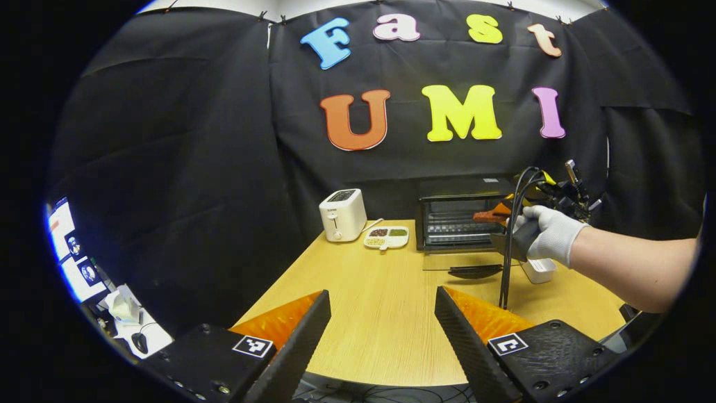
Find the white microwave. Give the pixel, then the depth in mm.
Not in frame.
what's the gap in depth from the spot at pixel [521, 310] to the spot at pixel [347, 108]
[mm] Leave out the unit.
574
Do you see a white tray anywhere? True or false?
True.
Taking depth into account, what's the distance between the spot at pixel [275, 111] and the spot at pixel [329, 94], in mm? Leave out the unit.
260
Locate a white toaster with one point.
[342, 214]
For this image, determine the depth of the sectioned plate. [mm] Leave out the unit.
740
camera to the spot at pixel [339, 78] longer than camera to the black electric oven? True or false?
True.
